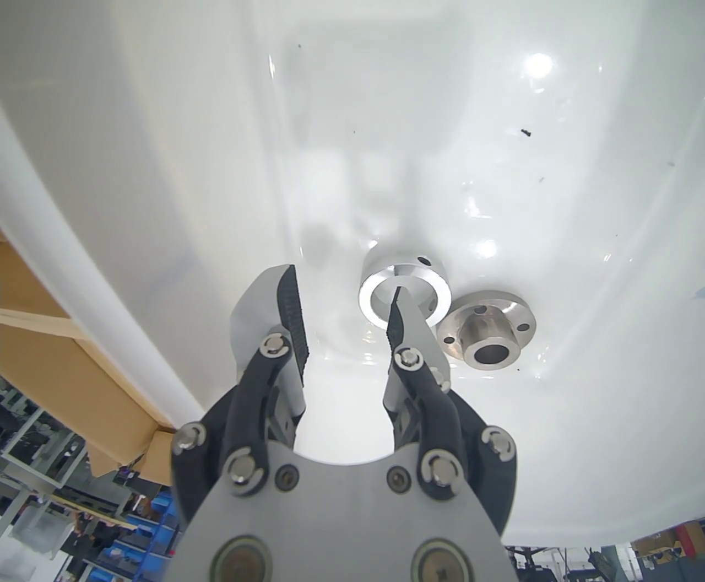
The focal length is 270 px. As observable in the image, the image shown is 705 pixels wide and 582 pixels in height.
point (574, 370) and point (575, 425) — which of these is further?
point (575, 425)

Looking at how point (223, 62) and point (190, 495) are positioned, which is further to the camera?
point (223, 62)

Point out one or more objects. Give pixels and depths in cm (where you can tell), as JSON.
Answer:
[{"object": "flanged hub", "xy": [488, 335], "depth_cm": 14.7}, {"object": "silver collar ring", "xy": [374, 281]}]

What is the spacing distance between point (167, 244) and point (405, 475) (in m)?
0.154

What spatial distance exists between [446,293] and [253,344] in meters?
0.100

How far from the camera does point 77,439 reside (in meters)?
3.027

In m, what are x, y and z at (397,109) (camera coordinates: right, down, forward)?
(0.022, -0.074, 0.102)

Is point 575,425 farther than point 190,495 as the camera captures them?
Yes

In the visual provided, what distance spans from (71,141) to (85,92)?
0.022 metres

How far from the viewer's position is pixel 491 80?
9.2 cm

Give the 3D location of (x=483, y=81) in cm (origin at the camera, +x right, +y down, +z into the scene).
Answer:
(5.2, -7.9, 9.2)

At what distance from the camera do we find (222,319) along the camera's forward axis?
0.191 m

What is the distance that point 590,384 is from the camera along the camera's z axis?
0.190 metres

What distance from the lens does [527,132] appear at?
10.0cm

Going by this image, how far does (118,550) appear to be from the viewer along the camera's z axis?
3.382 metres

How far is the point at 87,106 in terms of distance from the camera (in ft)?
0.307

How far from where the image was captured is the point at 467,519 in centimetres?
5.2

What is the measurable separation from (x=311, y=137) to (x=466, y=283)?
11.0 cm
